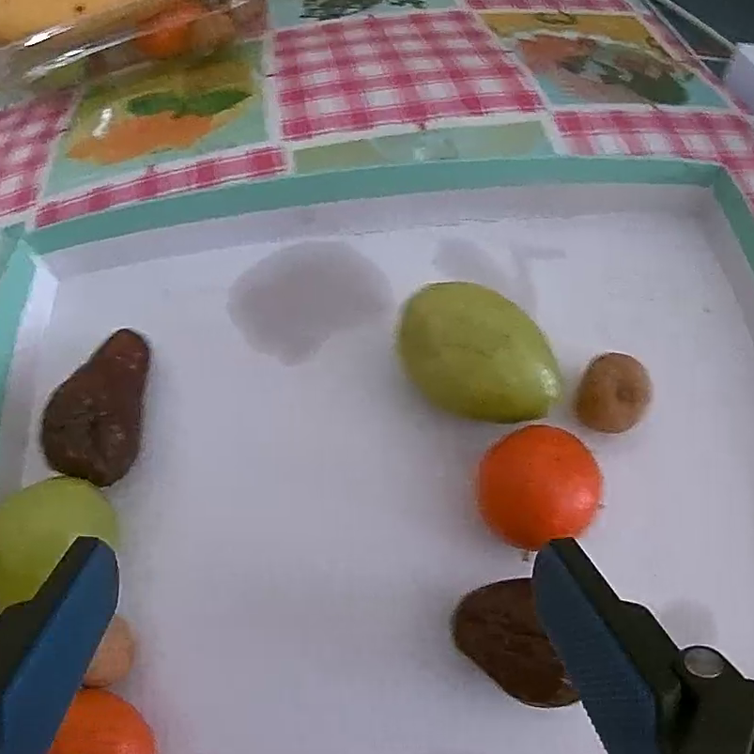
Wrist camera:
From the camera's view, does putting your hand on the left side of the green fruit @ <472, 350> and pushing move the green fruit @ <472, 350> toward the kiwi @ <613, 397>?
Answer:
yes
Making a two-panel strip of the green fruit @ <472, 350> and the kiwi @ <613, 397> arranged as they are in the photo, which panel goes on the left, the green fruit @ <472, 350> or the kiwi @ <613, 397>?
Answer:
the green fruit
